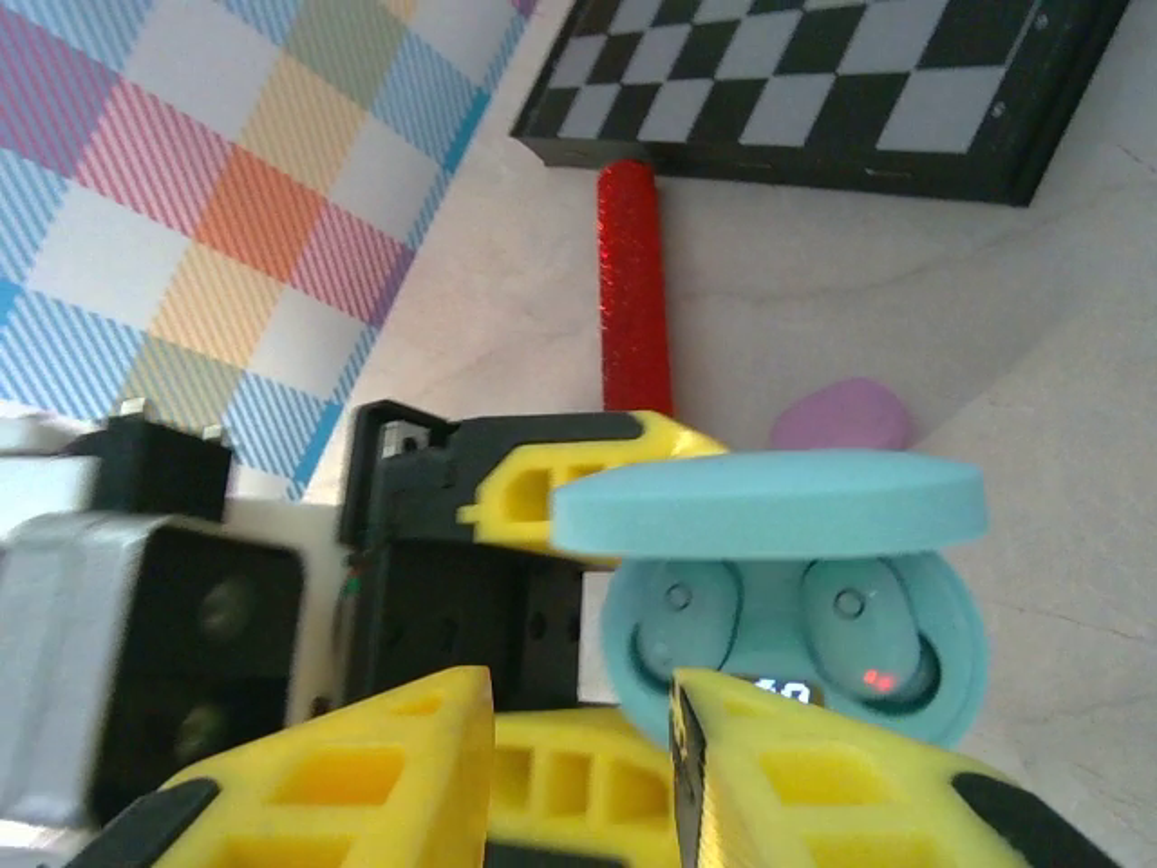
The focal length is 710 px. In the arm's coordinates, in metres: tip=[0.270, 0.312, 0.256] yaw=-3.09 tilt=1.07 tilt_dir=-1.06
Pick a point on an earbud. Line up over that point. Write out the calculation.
Earbud: pixel (865, 642)
Where the gripper would land: (989, 746)
Gap right in the image ≈ 0.028 m, ignoring height (the point only appears left of the landing spot because of the viewpoint)
Gap up in the image ≈ 0.009 m
Image right, in the arm's axes = (cos(yaw), sin(yaw)) = (cos(-3.09), sin(-3.09)) = (-0.999, -0.052)
Image up, in the arm's axes = (-sin(yaw), cos(yaw)) = (0.052, -0.999)
Move = gap right × image right + gap up × image up = 0.028 × (-0.999, -0.052) + 0.009 × (0.052, -0.999) = (-0.028, -0.010) m
Goal = tip + move = (0.270, 0.312) + (-0.028, -0.010) = (0.242, 0.302) m
Distance to move = √((-0.028)² + (-0.010)²) = 0.030 m
Lined up before the move (within 0.02 m)? 0.030 ≥ 0.02, so no
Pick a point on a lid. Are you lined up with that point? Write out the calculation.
Lid: pixel (821, 501)
Where the gripper would land: (989, 746)
Gap right in the image ≈ 0.036 m, ignoring height (the point only appears left of the landing spot because of the viewpoint)
Gap up in the image ≈ 0.019 m
Image right, in the arm's axes = (cos(yaw), sin(yaw)) = (cos(-3.09), sin(-3.09)) = (-0.999, -0.052)
Image up, in the arm's axes = (-sin(yaw), cos(yaw)) = (0.052, -0.999)
Move = gap right × image right + gap up × image up = 0.036 × (-0.999, -0.052) + 0.019 × (0.052, -0.999) = (-0.035, -0.021) m
Goal = tip + move = (0.270, 0.312) + (-0.035, -0.021) = (0.235, 0.291) m
Distance to move = √((-0.035)² + (-0.021)²) = 0.041 m
Lined up (within 0.02 m)? 0.041 ≥ 0.02, so no
